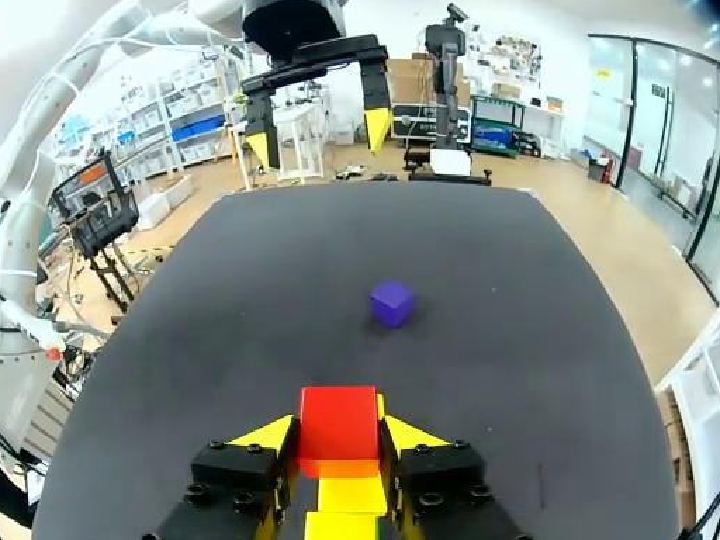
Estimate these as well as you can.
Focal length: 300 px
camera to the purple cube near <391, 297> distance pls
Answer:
Roughly 28.1 centimetres.
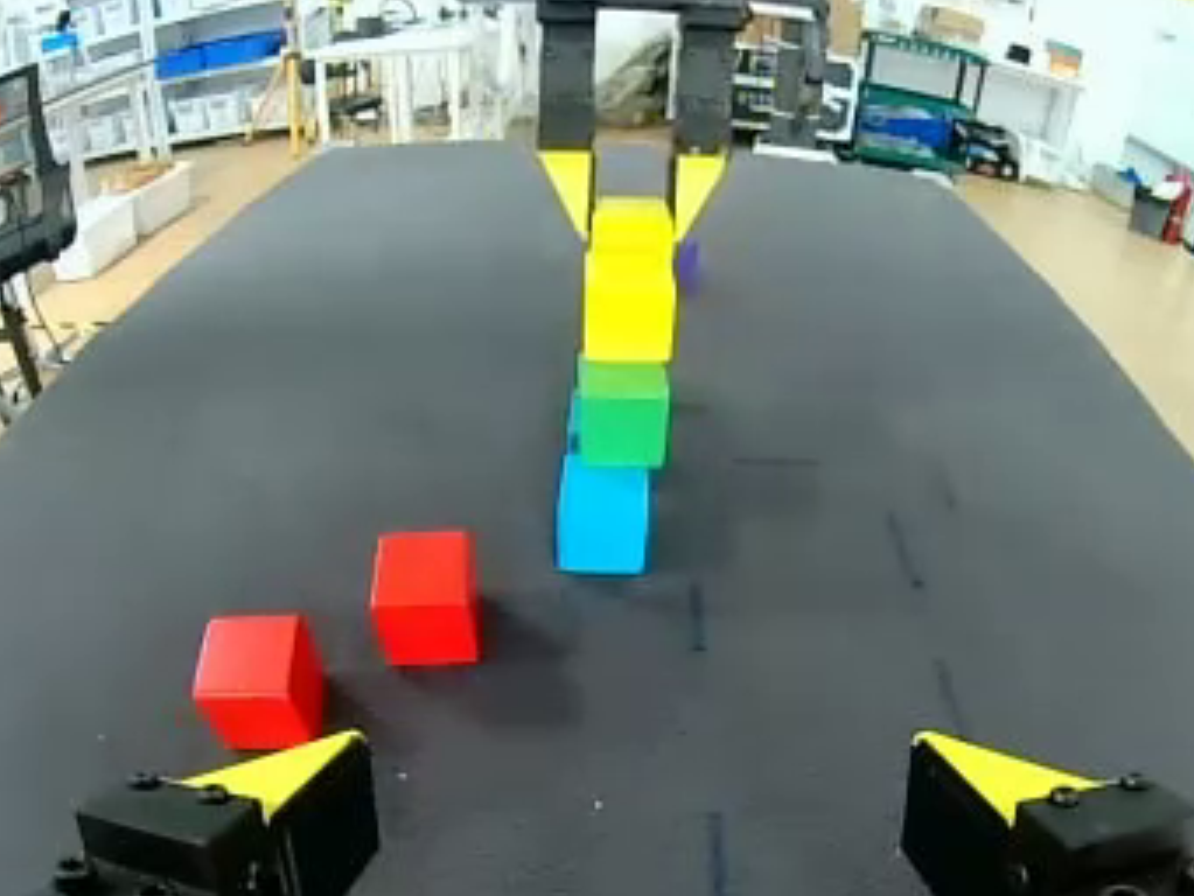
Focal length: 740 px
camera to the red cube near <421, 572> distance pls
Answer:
Roughly 21.4 centimetres.
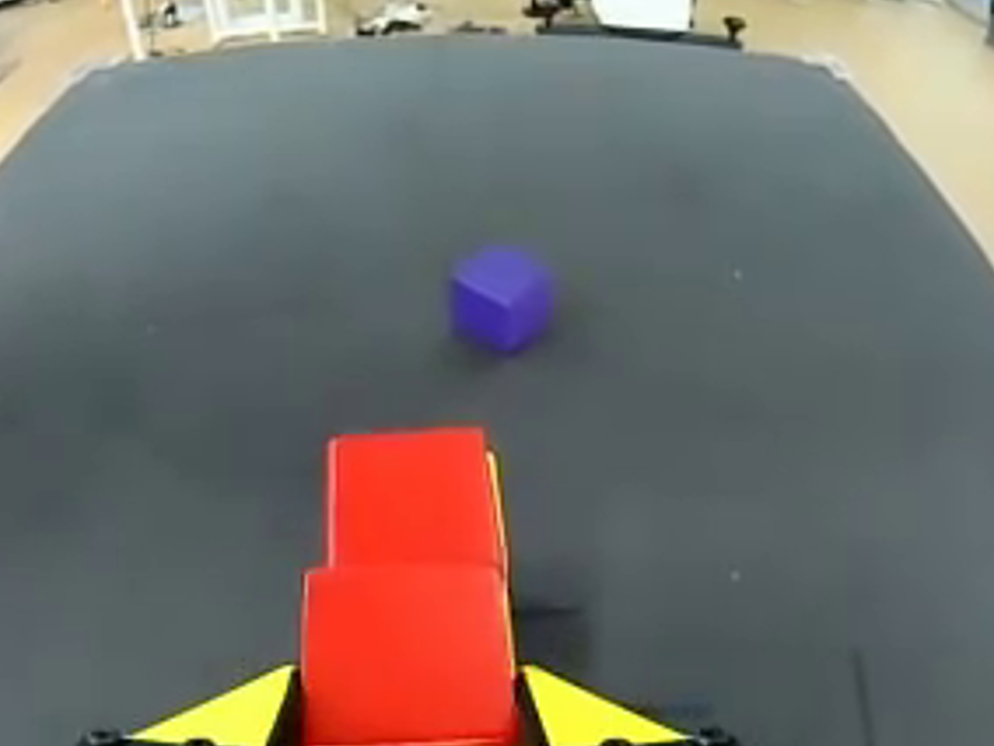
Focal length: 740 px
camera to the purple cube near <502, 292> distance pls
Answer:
Roughly 30.1 centimetres.
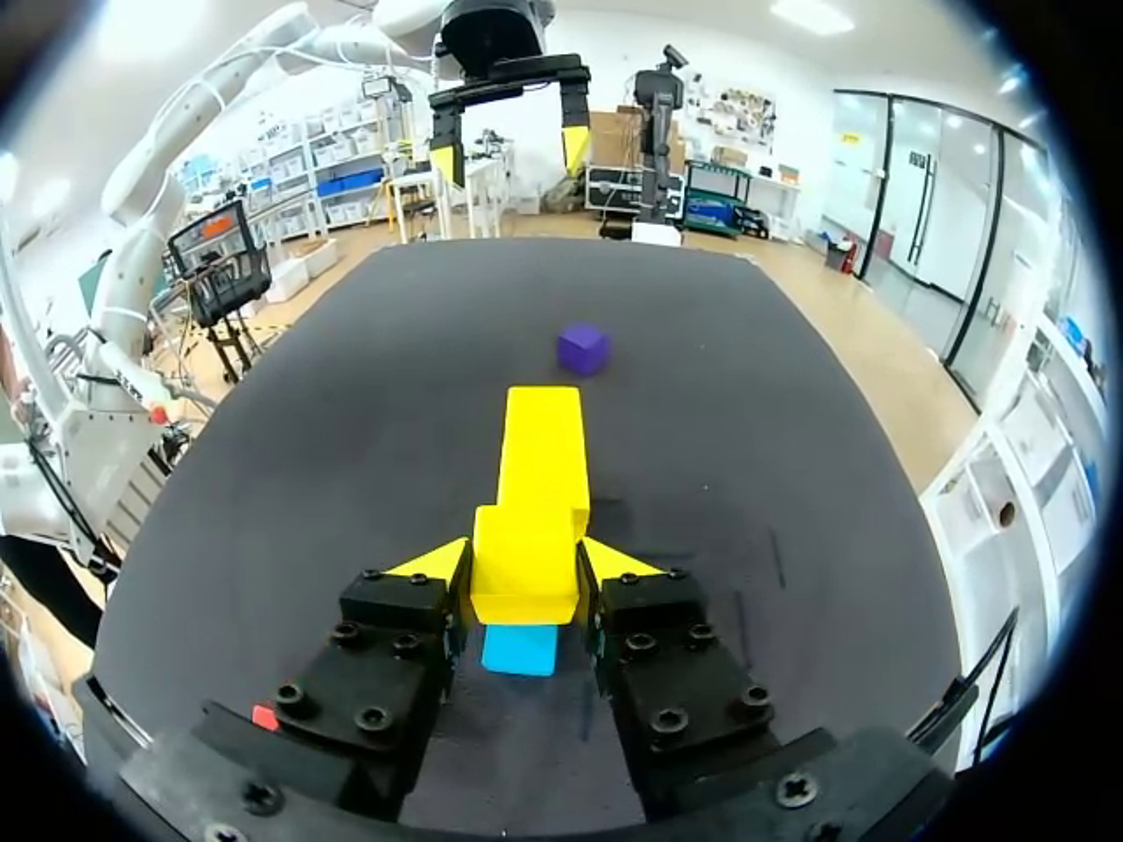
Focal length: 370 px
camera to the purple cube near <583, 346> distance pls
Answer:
Roughly 28.9 centimetres.
